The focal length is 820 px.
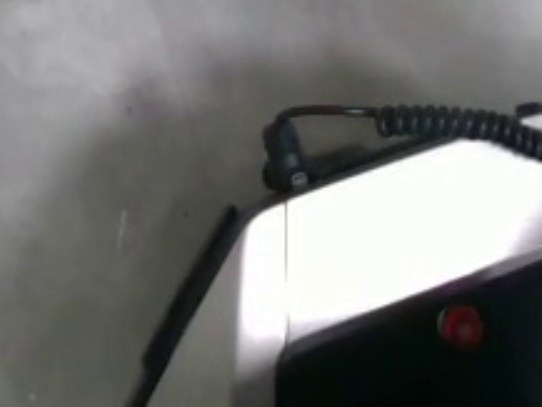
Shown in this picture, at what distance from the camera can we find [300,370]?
0.534 m

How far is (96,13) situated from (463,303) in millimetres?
421

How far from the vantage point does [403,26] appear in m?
0.801

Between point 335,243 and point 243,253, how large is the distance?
61 mm

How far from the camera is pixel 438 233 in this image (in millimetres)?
548

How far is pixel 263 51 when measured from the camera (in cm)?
77.2

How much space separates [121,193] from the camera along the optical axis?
29.53 inches

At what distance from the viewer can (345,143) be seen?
0.578 m

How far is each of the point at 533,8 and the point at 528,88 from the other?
3.30 inches

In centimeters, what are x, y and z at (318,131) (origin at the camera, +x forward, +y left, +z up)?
(58.3, -3.4, 5.3)

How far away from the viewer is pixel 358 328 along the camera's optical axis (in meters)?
0.540

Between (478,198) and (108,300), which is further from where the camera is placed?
(108,300)

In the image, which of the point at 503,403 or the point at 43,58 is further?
the point at 43,58

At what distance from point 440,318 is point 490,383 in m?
0.058

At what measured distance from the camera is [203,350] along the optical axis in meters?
0.529

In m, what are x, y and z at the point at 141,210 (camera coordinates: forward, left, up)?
(0.755, 0.121, -0.006)

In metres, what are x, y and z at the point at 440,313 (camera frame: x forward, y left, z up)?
(0.552, -0.112, -0.072)

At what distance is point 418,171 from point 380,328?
0.106 metres

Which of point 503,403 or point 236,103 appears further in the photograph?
point 236,103

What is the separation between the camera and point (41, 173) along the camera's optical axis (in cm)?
73.4
